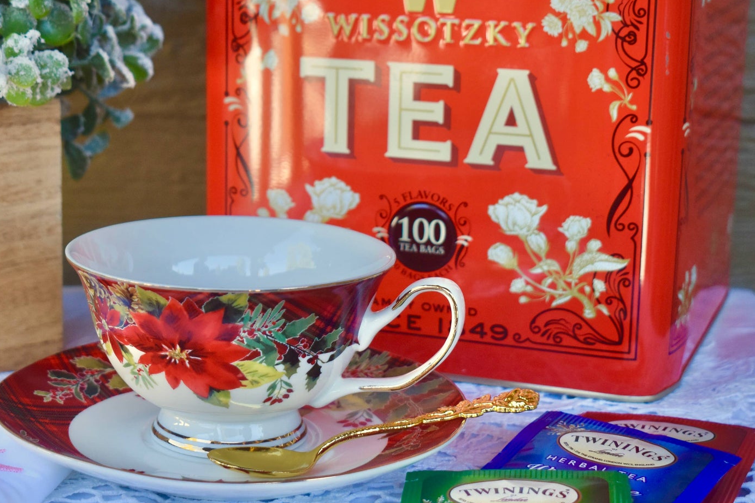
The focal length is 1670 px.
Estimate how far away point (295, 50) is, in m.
0.600
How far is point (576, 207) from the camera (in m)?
0.568
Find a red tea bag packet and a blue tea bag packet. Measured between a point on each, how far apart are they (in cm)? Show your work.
Red tea bag packet: pixel (706, 438), depth ≈ 52.3 cm
Blue tea bag packet: pixel (631, 456), depth ≈ 50.2 cm
Offset in the image plane ≈ 2.9 cm
Depth offset = 52.3 - 50.2 = 2.1 cm
Distance = √(offset in the image plane² + depth offset²) = √(2.9² + 2.1²) = 3.6 cm
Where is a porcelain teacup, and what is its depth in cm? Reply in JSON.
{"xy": [240, 320], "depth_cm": 47.9}
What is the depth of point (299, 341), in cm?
48.8
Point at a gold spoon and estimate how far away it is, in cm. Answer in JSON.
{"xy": [308, 457], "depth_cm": 49.0}
